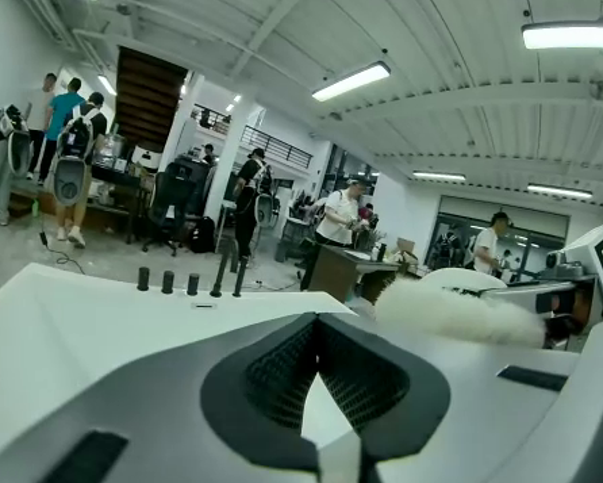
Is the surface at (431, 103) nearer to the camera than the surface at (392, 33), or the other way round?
the surface at (392, 33)
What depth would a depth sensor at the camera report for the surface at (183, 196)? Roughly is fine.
2.3 m
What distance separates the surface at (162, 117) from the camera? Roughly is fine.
3.1 m
